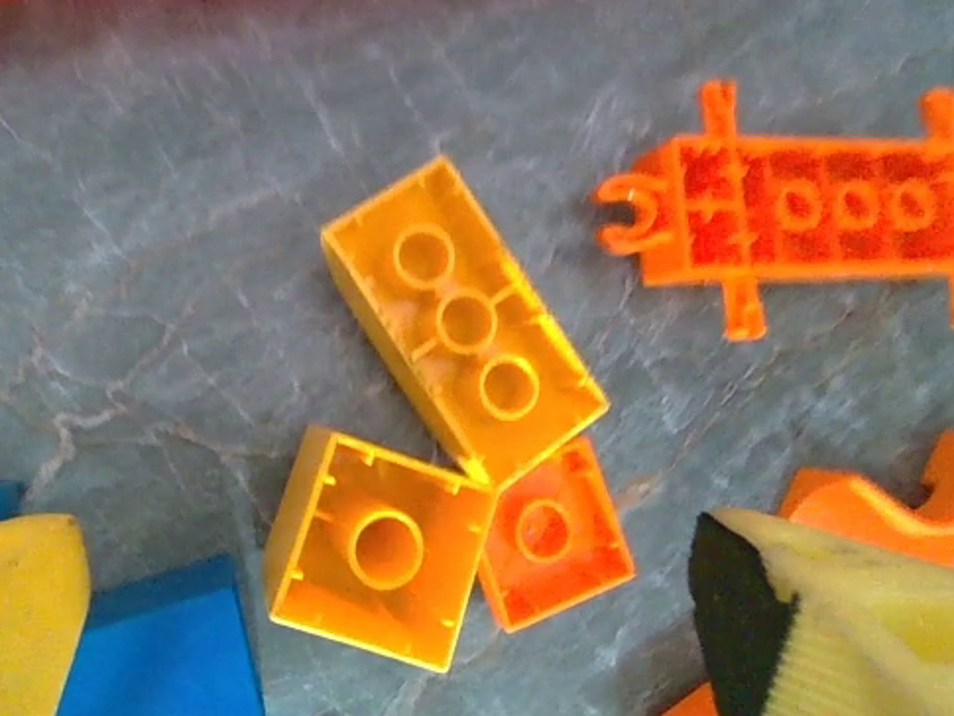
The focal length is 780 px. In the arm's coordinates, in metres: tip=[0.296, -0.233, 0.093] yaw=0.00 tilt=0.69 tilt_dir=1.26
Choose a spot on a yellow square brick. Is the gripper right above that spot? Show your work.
Yellow square brick: at (382, 543)
Where the gripper would land: (322, 510)
Error right in the picture ≈ 0.011 m
Error up in the picture ≈ -0.006 m
Picture right, in the arm's axes = (cos(yaw), sin(yaw)) = (cos(0.00), sin(0.00)) = (1.000, 0.000)
Picture up, in the arm's axes = (-sin(yaw), cos(yaw)) = (0.000, 1.000)
Move = error right · picture right + error up · picture up = 0.011 · (1.000, 0.000) + (-0.006) · (0.000, 1.000) = (0.011, -0.006) m
New position = tip + move = (0.296, -0.233) + (0.011, -0.006) = (0.307, -0.239) m
Distance to move = √(0.011² + (-0.006)²) = 0.013 m
Lined up (within 0.02 m)? 0.013 < 0.02, so yes
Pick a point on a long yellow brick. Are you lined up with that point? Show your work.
Long yellow brick: at (465, 319)
Where the gripper would land: (322, 510)
Error right in the picture ≈ 0.032 m
Error up in the picture ≈ 0.037 m
Picture right, in the arm's axes = (cos(yaw), sin(yaw)) = (cos(0.00), sin(0.00)) = (1.000, 0.000)
Picture up, in the arm's axes = (-sin(yaw), cos(yaw)) = (0.000, 1.000)
Move = error right · picture right + error up · picture up = 0.032 · (1.000, 0.000) + 0.037 · (0.000, 1.000) = (0.032, 0.037) m
New position = tip + move = (0.296, -0.233) + (0.032, 0.037) = (0.328, -0.196) m
Distance to move = √(0.032² + 0.037²) = 0.049 m
Lined up (within 0.02 m)? 0.049 ≥ 0.02, so no
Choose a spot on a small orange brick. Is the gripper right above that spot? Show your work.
Small orange brick: at (557, 530)
Where the gripper would land: (322, 510)
Error right in the picture ≈ 0.056 m
Error up in the picture ≈ -0.008 m
Picture right, in the arm's axes = (cos(yaw), sin(yaw)) = (cos(0.00), sin(0.00)) = (1.000, 0.000)
Picture up, in the arm's axes = (-sin(yaw), cos(yaw)) = (0.000, 1.000)
Move = error right · picture right + error up · picture up = 0.056 · (1.000, 0.000) + (-0.008) · (0.000, 1.000) = (0.056, -0.008) m
New position = tip + move = (0.296, -0.233) + (0.056, -0.008) = (0.352, -0.241) m
Distance to move = √(0.056² + (-0.008)²) = 0.057 m
Lined up (within 0.02 m)? 0.057 ≥ 0.02, so no
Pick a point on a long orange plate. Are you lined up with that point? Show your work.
Long orange plate: at (825, 209)
Where the gripper would land: (322, 510)
Error right in the picture ≈ 0.122 m
Error up in the picture ≈ 0.064 m
Picture right, in the arm's axes = (cos(yaw), sin(yaw)) = (cos(0.00), sin(0.00)) = (1.000, 0.000)
Picture up, in the arm's axes = (-sin(yaw), cos(yaw)) = (0.000, 1.000)
Move = error right · picture right + error up · picture up = 0.122 · (1.000, 0.000) + 0.064 · (0.000, 1.000) = (0.122, 0.064) m
New position = tip + move = (0.296, -0.233) + (0.122, 0.064) = (0.418, -0.169) m
Distance to move = √(0.122² + 0.064²) = 0.138 m
Lined up (within 0.02 m)? 0.138 ≥ 0.02, so no
